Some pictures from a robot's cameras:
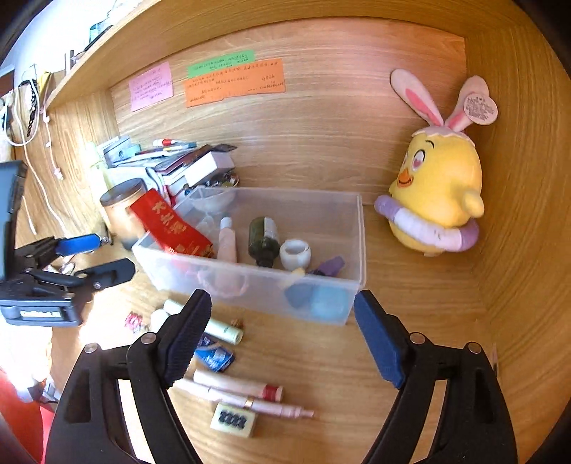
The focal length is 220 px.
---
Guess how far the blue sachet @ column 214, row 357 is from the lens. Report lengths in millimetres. 184 mm
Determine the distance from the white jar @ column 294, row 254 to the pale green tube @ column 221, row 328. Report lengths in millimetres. 124 mm
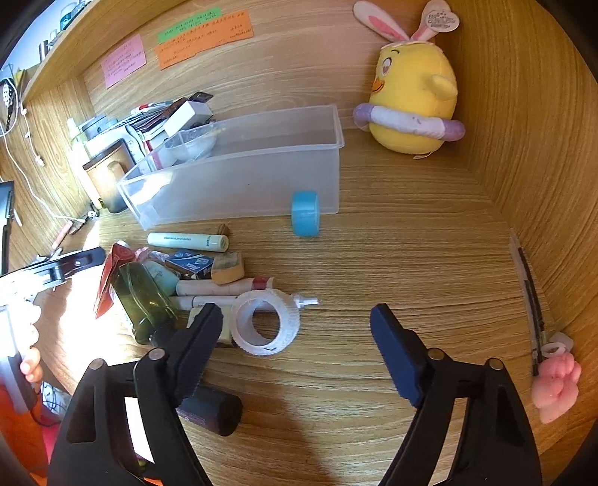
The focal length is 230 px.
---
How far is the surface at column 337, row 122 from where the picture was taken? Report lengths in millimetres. 208 mm
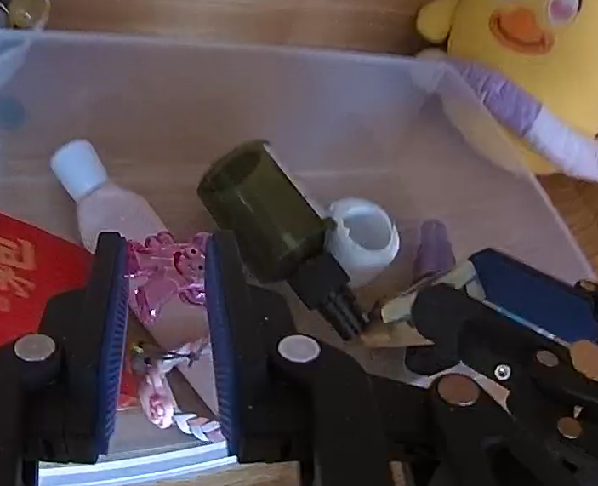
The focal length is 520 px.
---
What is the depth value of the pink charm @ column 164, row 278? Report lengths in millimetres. 130 mm
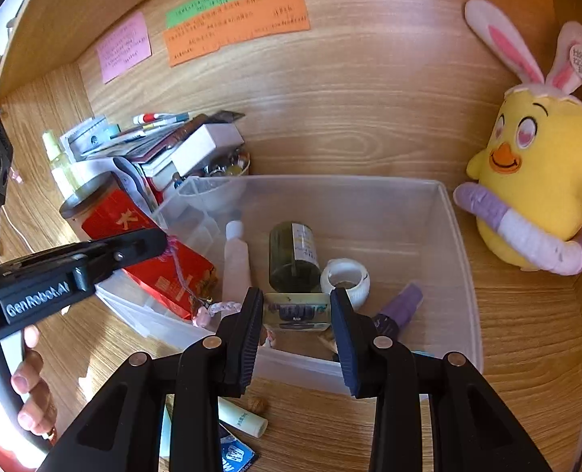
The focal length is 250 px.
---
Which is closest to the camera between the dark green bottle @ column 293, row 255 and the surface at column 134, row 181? the dark green bottle @ column 293, row 255
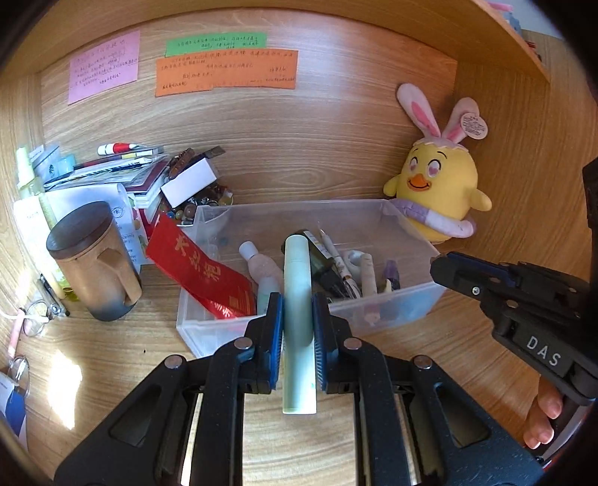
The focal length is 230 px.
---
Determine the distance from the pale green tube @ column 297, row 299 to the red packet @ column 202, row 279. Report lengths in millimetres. 98 mm
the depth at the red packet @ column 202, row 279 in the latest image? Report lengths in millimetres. 176 mm
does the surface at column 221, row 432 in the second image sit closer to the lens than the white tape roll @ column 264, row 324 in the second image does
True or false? true
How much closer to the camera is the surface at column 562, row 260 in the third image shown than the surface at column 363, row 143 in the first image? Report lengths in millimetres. 101 mm
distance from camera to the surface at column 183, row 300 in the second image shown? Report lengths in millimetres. 161 mm
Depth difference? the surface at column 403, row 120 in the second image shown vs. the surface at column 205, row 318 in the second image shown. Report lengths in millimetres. 113 mm
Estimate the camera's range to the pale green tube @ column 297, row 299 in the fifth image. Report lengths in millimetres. 118 mm
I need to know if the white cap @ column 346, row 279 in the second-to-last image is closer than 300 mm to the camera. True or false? true
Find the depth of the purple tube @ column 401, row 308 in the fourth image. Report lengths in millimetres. 159 mm
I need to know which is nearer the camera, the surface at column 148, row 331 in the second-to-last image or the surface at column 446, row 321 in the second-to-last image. the surface at column 446, row 321 in the second-to-last image
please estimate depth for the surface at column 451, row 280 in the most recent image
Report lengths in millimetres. 120 mm
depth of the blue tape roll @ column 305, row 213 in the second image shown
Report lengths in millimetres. 180 mm
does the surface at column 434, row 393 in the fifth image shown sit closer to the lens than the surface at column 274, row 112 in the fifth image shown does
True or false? true
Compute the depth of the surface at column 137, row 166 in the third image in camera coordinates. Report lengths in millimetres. 240 mm
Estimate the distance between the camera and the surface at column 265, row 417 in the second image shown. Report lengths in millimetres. 106 mm
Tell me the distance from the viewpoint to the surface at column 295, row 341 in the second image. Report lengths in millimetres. 140 mm
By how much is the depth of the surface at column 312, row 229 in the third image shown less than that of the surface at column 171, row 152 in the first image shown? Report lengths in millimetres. 121 mm
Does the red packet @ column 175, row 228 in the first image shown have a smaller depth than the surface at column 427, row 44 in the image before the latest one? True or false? false
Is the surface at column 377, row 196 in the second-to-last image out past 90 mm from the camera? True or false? true
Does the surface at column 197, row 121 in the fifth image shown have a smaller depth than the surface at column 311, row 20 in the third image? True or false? true
